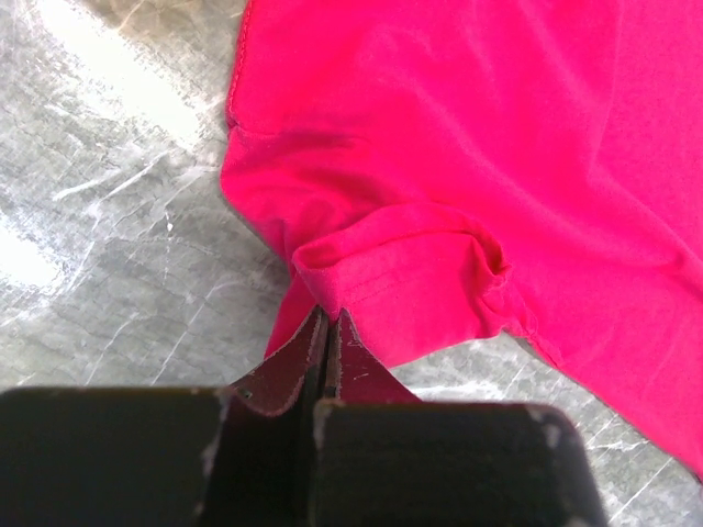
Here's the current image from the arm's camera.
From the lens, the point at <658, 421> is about 36 cm away.
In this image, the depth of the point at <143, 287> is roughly 17 cm.
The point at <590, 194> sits 25 cm from the camera.
